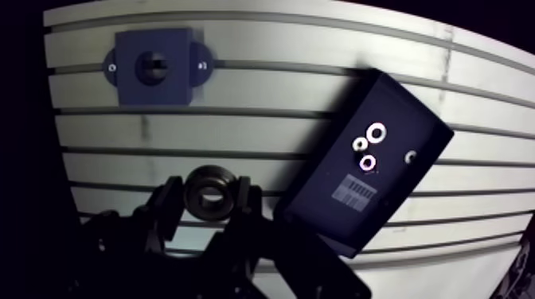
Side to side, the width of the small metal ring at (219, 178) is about three centimetres.
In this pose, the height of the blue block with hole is three centimetres.
